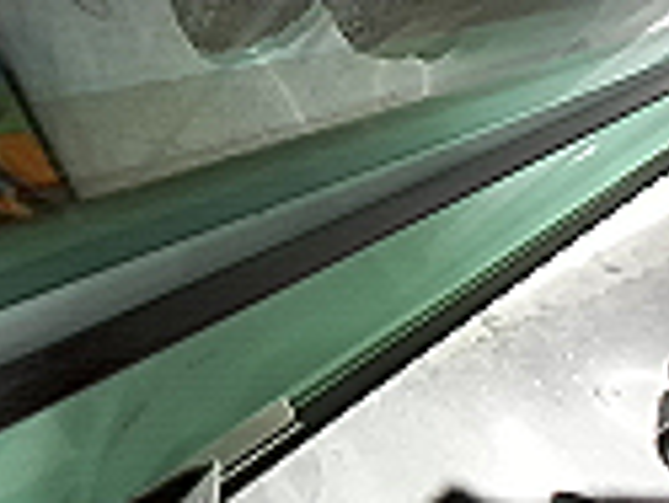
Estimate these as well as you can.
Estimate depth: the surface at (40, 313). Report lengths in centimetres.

Close to 12.7 cm.

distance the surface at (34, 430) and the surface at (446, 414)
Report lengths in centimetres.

~106.1 cm

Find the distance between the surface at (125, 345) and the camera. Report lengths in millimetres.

139 mm.

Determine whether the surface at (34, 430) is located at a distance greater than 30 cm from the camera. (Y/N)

N.

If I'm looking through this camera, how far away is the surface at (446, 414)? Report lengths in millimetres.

1093 mm from the camera.

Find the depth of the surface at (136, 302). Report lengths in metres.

Looks like 0.143 m.

